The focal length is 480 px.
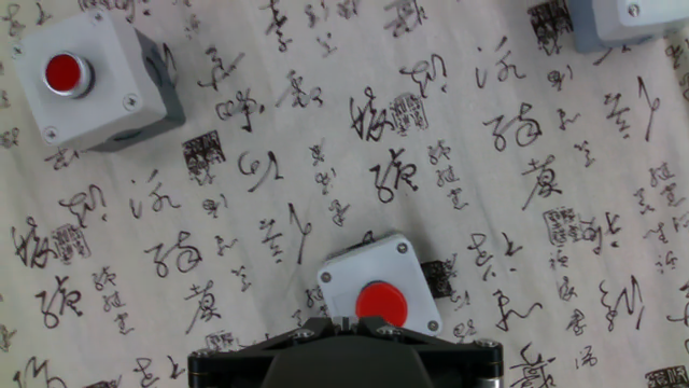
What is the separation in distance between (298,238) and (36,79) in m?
0.214

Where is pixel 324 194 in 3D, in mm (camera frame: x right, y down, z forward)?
(-20, -5, 399)

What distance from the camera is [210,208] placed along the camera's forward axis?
0.402 m

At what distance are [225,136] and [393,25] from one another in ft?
0.535

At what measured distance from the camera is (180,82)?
39.9cm

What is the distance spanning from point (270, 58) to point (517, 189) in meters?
0.226

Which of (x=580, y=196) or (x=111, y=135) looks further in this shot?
(x=580, y=196)

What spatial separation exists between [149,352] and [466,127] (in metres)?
0.323

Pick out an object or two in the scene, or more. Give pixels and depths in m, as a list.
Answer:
- small-red box [66,73]: 0.307 m
- dome box [383,302]: 0.339 m

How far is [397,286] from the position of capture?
1.143 feet

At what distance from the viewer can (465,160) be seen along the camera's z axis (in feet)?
1.292

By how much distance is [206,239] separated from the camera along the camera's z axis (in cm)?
40.4

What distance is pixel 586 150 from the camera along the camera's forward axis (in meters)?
0.392

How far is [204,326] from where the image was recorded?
16.07 inches

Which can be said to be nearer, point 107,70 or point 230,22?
point 107,70

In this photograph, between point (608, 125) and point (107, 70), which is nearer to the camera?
point (107, 70)

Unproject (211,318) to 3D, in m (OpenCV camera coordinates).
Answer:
(-0.115, 0.098, 0.408)

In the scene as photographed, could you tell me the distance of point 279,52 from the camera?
0.395m
